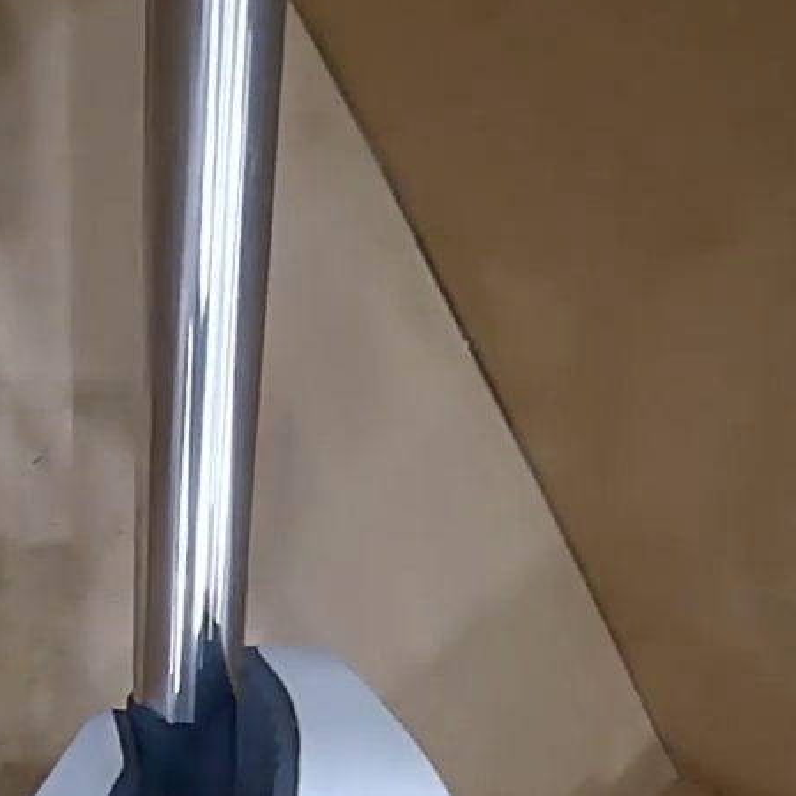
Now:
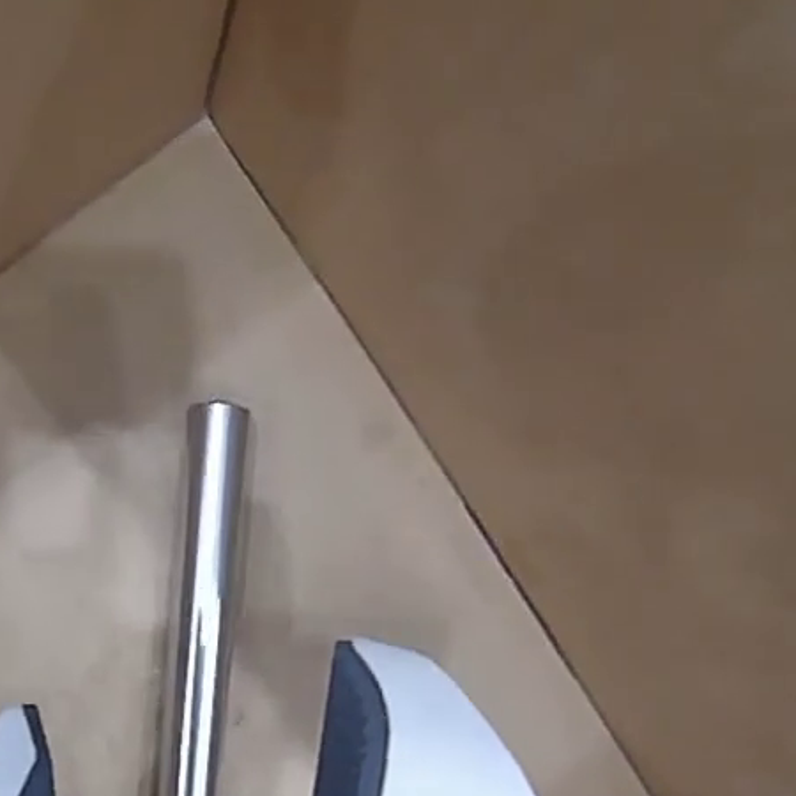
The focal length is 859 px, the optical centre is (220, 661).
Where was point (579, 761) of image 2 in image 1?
[528, 570]
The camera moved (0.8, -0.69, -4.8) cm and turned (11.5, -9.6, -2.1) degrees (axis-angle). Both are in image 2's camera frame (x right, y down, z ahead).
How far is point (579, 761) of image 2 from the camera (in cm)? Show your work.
Match in image 1: (528, 570)
Lens distortion: small
Without the rotation = (528, 570) rotated by (-11.5, 9.6, 2.1) degrees = (703, 758)
Disparity in x = 703 - 579 = 124 px
Pixels from centre = 703 - 220 = 483 px
Depth = (focal length × move right - pixels from centre × move ahead) / disparity = (859 × 0.8 - 483 × (-4.8)) / 124 = (687.2 - (-2318.4)) / 124 = 3005.6 / 124 = 24.2 cm
